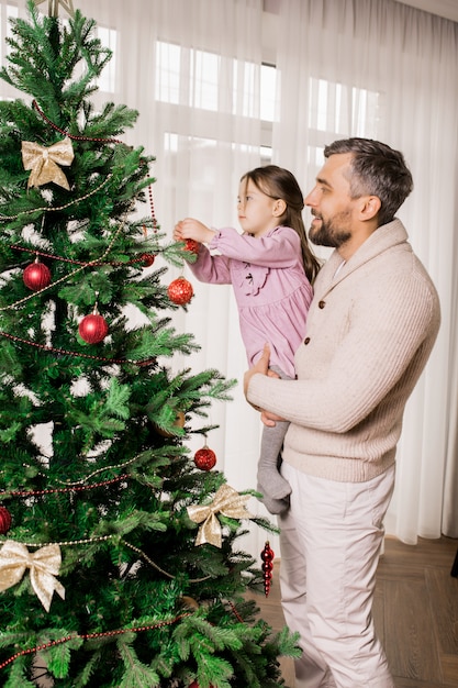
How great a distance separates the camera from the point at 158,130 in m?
2.79

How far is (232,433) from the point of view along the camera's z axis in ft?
10.1

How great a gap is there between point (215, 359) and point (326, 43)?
1610 mm

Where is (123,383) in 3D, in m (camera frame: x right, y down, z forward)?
(-0.22, 0.08, 1.40)

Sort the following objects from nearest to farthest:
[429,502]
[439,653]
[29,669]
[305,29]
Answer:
[29,669], [439,653], [305,29], [429,502]

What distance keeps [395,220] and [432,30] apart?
2.29 meters

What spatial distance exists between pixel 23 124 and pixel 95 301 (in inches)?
15.1

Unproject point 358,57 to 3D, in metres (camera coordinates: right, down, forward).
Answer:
(0.64, -1.41, 3.24)

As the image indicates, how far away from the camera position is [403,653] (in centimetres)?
246

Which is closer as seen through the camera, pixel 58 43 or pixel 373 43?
pixel 58 43

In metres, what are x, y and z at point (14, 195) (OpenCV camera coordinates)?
(-0.43, -0.30, 1.34)

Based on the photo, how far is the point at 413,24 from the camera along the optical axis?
3.35m

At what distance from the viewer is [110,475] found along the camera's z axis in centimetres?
132

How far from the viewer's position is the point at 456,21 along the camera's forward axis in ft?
11.3

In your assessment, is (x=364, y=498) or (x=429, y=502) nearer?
(x=364, y=498)

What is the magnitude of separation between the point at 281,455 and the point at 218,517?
1.74ft

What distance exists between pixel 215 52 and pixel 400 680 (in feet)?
8.52

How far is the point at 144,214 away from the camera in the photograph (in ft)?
9.07

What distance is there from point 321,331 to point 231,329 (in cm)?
146

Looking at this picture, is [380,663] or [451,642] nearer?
[380,663]

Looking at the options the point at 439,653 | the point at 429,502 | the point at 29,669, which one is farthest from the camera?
the point at 429,502

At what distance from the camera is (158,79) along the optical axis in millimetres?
2771

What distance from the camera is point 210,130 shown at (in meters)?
2.92
